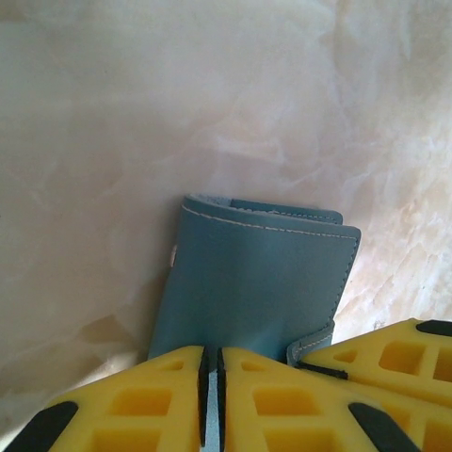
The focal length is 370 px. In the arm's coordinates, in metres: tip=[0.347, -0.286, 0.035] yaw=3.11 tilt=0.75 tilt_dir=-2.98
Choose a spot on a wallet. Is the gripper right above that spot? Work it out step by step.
Wallet: pixel (261, 268)
Spot straight below the gripper: (202, 356)
Gap right in the image ≈ 0.018 m
Gap up in the image ≈ 0.021 m
Image right, in the arm's axes = (cos(yaw), sin(yaw)) = (cos(3.11), sin(3.11)) = (-1.000, 0.032)
Image up, in the arm's axes = (-sin(yaw), cos(yaw)) = (-0.032, -1.000)
Move = gap right × image right + gap up × image up = 0.018 × (-1.000, 0.032) + 0.021 × (-0.032, -1.000) = (-0.019, -0.020) m
New position = tip + move = (0.347, -0.286) + (-0.019, -0.020) = (0.328, -0.306) m
Length of the move = √((-0.019)² + (-0.020)²) = 0.028 m
Lined up (within 0.02 m)? 0.028 ≥ 0.02, so no
